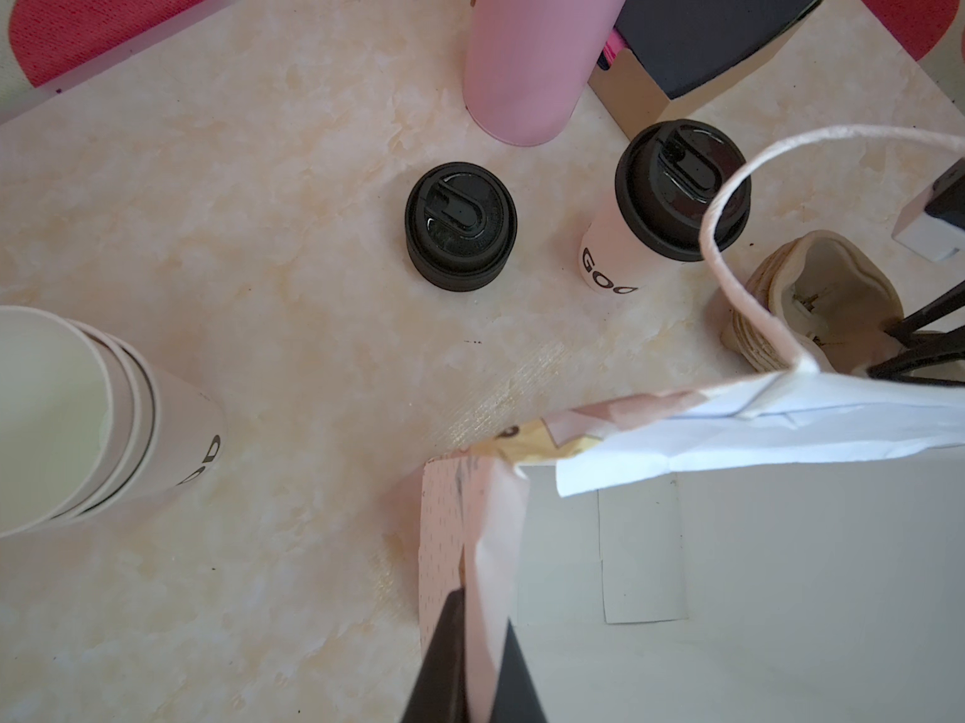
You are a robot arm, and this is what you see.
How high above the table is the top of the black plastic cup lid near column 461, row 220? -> approx. 0.047 meters
